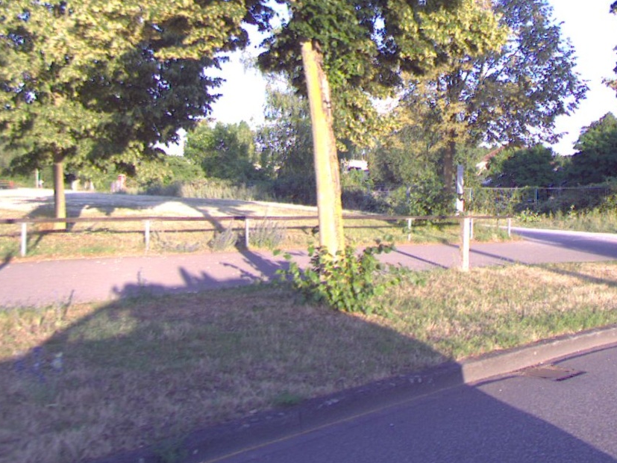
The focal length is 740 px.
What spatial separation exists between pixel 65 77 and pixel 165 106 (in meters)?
2.51

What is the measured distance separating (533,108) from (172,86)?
377 inches

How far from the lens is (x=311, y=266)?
825 centimetres

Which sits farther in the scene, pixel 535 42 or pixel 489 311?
pixel 535 42

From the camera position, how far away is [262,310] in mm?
8293

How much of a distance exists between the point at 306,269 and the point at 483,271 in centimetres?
522

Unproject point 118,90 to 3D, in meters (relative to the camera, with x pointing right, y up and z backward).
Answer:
(-3.37, 2.42, -13.31)

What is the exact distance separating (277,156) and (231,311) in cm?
3599

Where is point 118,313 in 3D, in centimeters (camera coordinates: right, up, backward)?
(-205, -85, -820)

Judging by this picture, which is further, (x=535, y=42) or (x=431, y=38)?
(x=535, y=42)

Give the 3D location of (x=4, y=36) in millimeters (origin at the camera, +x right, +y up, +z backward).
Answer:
(-6268, 3885, -15503)

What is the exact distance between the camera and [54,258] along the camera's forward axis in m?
12.6

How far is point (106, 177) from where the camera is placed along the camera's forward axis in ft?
49.6

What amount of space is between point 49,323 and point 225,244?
7428mm

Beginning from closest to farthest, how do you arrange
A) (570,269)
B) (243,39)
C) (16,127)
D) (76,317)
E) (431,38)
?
(76,317), (431,38), (243,39), (570,269), (16,127)

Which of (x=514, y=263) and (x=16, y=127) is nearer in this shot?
(x=514, y=263)

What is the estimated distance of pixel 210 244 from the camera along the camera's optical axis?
50.0ft

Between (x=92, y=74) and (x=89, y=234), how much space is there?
360 cm

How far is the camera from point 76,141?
48.4 feet

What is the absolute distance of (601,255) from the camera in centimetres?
1640

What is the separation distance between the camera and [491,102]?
1963cm

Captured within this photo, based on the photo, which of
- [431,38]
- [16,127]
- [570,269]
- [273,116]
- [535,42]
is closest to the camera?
[273,116]

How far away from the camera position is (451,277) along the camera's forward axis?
1170 centimetres
